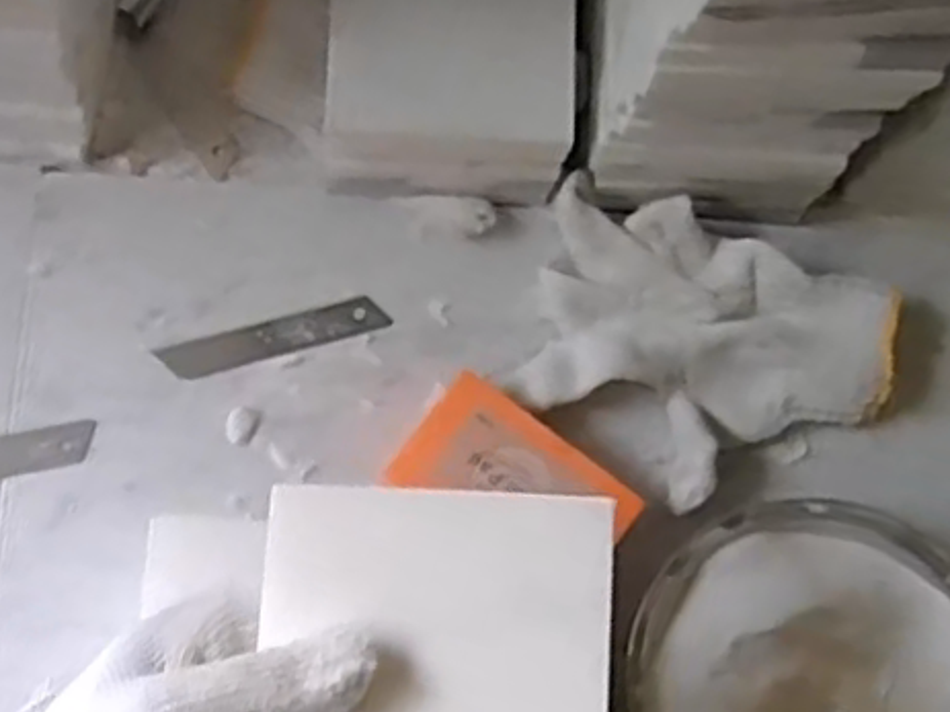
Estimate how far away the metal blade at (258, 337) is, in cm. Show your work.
Opposite edges: (164, 368), (384, 311)
True span ≈ 10.1 cm
Apparent span = √((384 - 164)² + (368 - 311)²) = 227 px
Focal length ≈ 1150 px
Depth = focal length · true span / apparent span = 1150 · 10.1 / 227 = 51.2 cm
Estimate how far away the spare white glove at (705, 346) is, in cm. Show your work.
Opposite edges: (541, 271), (873, 421)
True span ≈ 15.6 cm
Apparent span = √((873 - 541)² + (421 - 271)²) = 364 px
Depth = focal length · true span / apparent span = 1150 · 15.6 / 364 = 49.3 cm
